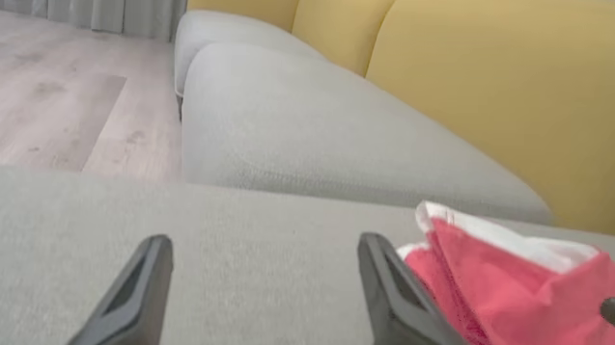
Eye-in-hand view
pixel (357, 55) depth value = 178.4 cm
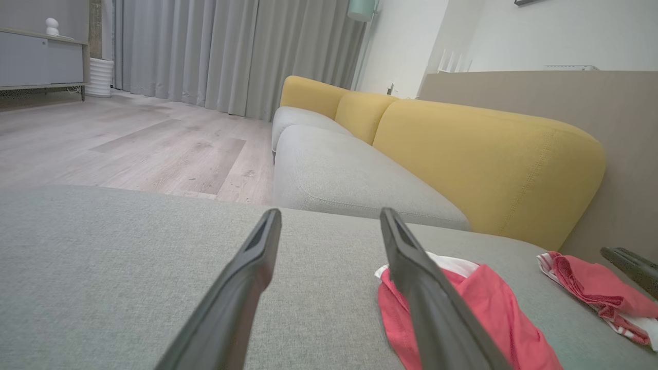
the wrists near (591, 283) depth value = 37.1 cm
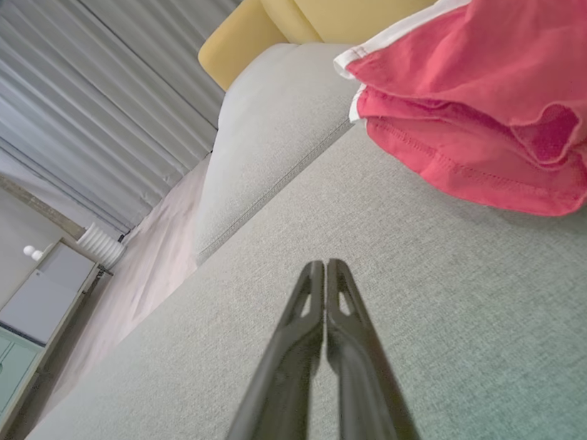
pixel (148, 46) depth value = 323.4 cm
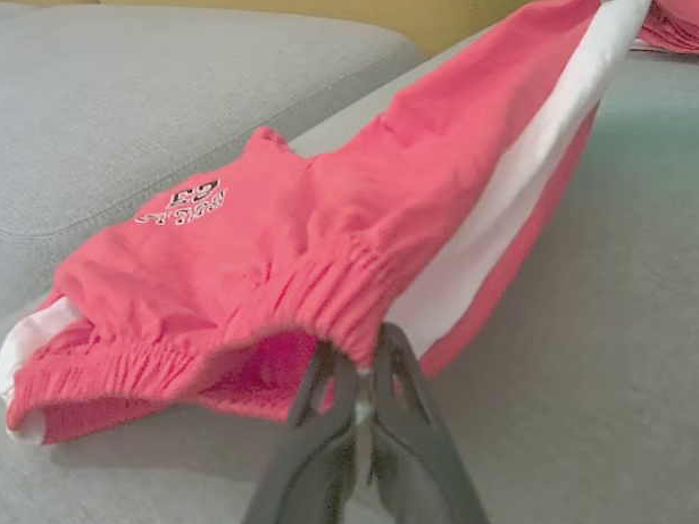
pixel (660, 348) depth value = 19.8 cm
